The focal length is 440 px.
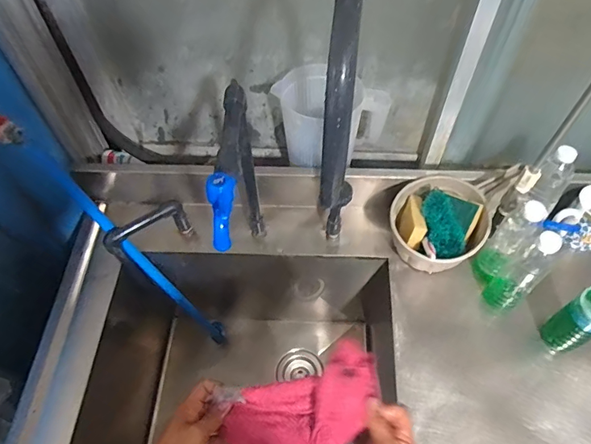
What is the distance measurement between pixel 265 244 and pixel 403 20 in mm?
465

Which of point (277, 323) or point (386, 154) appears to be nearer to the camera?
point (386, 154)

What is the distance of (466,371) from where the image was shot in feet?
2.421

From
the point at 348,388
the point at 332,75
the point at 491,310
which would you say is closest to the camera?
the point at 332,75

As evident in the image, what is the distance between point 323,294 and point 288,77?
589mm

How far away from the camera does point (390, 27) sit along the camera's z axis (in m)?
0.720

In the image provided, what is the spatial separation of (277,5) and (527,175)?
18.94 inches

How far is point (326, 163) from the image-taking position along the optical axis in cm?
41.0

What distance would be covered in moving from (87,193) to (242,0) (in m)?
0.482

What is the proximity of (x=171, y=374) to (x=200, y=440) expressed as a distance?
0.631 metres

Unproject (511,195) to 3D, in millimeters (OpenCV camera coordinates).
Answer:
(370, -45, 739)

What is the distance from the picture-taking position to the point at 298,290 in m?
1.141

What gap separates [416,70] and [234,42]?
32.0 cm

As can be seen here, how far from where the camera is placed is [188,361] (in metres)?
1.129

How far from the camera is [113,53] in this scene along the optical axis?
79.9cm

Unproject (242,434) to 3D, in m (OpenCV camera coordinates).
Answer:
(-0.067, 0.268, 0.544)

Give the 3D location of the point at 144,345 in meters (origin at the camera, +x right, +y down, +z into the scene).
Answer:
(-0.365, 0.302, 1.066)

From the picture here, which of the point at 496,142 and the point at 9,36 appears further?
the point at 496,142

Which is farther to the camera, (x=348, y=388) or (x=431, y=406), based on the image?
(x=431, y=406)

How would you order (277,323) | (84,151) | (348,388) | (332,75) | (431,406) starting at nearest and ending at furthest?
(332,75)
(348,388)
(431,406)
(84,151)
(277,323)

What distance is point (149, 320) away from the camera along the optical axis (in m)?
1.062

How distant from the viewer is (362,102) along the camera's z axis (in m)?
0.726

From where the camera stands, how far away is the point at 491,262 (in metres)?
0.826
